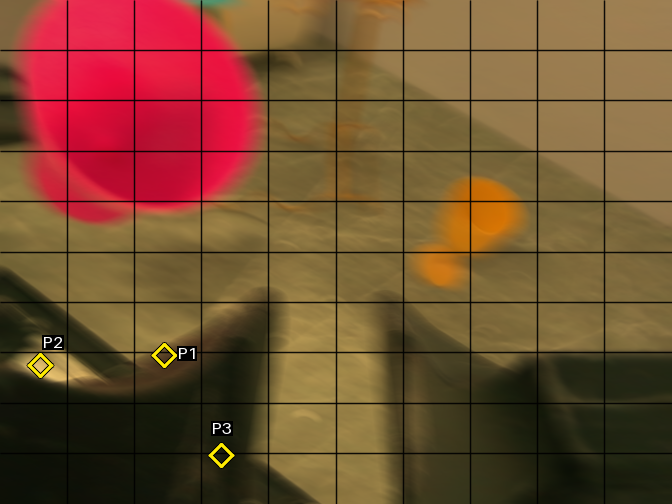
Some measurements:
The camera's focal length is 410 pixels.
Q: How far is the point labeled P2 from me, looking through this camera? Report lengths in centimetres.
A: Roughly 48.7 centimeters
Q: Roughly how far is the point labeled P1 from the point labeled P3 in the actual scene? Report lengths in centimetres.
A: Roughly 2.5 centimeters
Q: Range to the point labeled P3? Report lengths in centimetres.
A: Roughly 8.8 centimeters
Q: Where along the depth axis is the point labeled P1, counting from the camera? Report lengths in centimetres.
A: Roughly 8.9 centimeters
